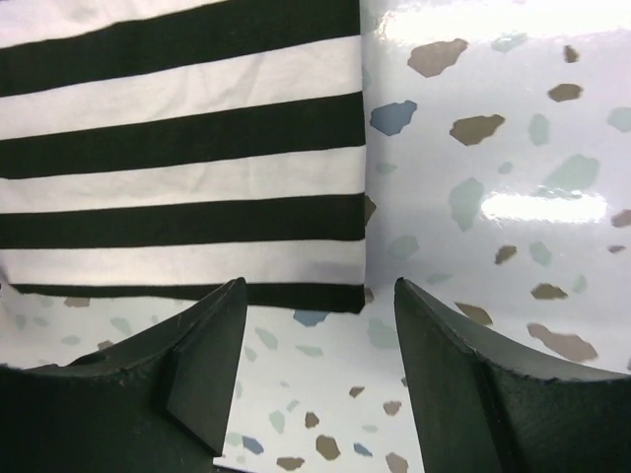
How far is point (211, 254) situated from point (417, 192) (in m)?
0.098

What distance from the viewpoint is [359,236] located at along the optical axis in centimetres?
16.2

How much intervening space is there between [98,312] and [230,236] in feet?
0.396

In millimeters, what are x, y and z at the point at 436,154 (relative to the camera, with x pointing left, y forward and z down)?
(-45, 156, -36)

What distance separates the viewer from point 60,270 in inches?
8.02

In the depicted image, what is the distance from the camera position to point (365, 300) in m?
0.187

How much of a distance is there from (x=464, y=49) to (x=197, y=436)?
0.151 m

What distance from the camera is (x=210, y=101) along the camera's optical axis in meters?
0.158

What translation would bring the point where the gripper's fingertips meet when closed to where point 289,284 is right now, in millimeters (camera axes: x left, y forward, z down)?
(14, 28, 1)

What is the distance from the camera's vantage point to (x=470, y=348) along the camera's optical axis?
0.267ft

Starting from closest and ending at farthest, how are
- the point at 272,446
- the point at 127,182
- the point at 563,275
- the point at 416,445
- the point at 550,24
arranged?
the point at 550,24, the point at 563,275, the point at 127,182, the point at 416,445, the point at 272,446

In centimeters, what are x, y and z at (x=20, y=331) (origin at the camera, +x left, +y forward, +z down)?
(20.7, 26.1, 6.1)

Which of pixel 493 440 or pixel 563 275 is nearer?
pixel 493 440

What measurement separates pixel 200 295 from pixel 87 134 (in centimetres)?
9.1

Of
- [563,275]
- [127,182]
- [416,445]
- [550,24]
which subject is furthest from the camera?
[416,445]

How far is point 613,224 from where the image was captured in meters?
0.148

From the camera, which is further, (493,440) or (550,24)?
(550,24)

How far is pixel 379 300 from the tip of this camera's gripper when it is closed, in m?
0.046

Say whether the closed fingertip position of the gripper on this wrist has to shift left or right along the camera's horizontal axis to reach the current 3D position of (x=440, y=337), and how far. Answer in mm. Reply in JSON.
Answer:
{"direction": "right", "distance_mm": 29}

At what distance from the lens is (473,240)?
164 mm

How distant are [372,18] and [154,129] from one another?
101 mm

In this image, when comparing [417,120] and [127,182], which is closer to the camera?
[417,120]

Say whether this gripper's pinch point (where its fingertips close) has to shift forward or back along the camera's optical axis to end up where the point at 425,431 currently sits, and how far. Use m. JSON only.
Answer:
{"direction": "back", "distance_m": 0.043}

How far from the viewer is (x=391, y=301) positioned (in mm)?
183

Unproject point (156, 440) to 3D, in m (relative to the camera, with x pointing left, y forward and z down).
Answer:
(0.031, 0.070, 0.036)

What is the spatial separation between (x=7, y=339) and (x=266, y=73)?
266 millimetres

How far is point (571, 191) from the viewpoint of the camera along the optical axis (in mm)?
148
